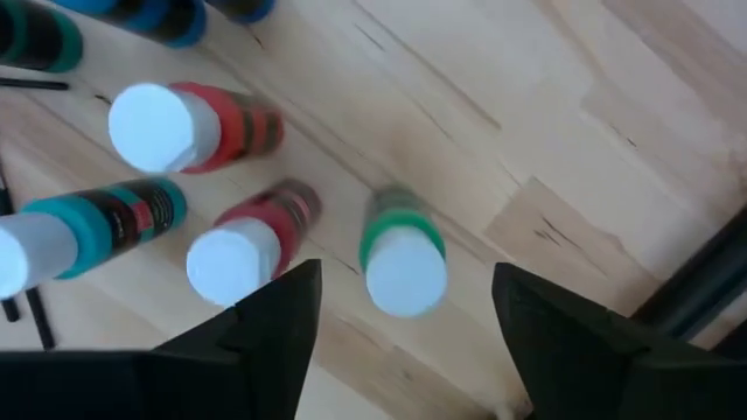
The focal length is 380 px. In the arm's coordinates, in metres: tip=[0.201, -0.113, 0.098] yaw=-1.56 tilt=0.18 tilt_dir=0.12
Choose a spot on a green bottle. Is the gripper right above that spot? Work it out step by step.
Green bottle: pixel (402, 252)
Going straight down, the gripper lands at: (407, 259)
Gap right in the picture ~ -0.002 m
Gap up in the picture ~ 0.002 m
Picture right, in the arm's axes = (cos(yaw), sin(yaw)) = (cos(-1.56), sin(-1.56)) = (0.011, -1.000)
Picture up, in the arm's axes = (-sin(yaw), cos(yaw)) = (1.000, 0.011)
Move = gap right * picture right + gap up * picture up = -0.002 * (0.011, -1.000) + 0.002 * (1.000, 0.011) = (0.002, 0.002) m
Goal = tip + move = (0.201, -0.113) + (0.002, 0.002) = (0.203, -0.111) m
Length of the move = sqrt(0.002**2 + 0.002**2) = 0.003 m
Lined up (within 0.02 m)? 0.003 < 0.02, so yes
